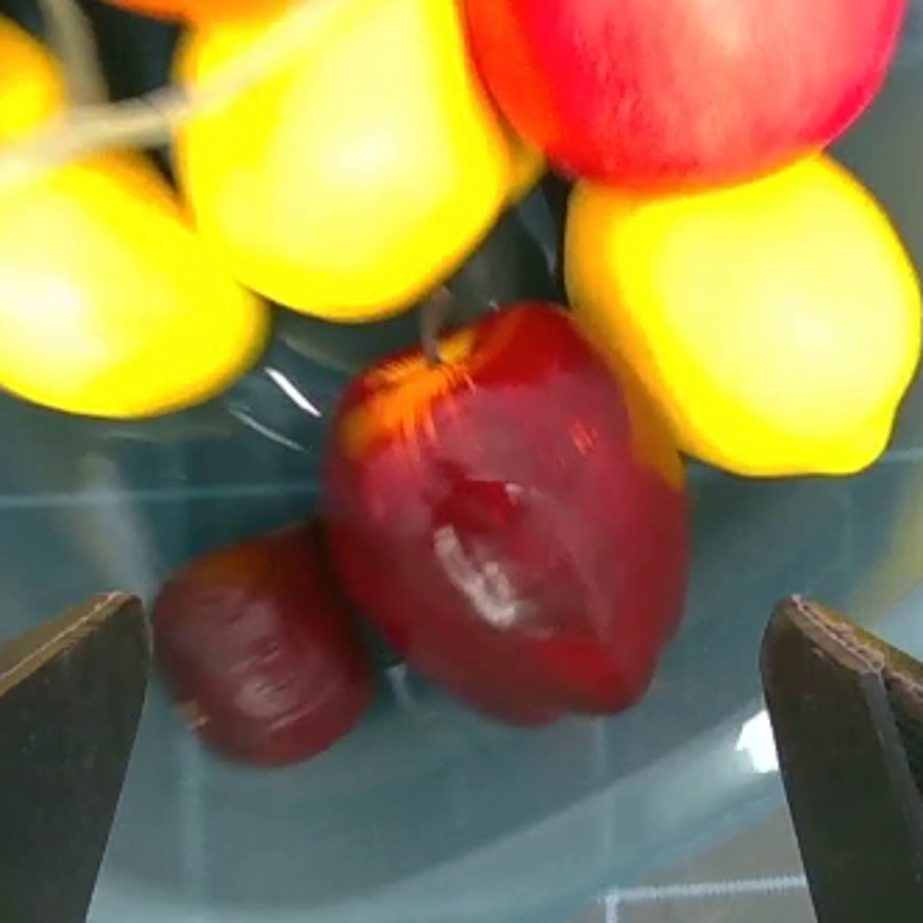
measured depth of the smaller dark red fruit - 225 mm
distance the dark red apple @ (507, 510) to the smaller dark red fruit @ (257, 649) - 61 mm
grip width for the smaller dark red fruit - 41 mm
the dark red apple distance to camera - 209 mm
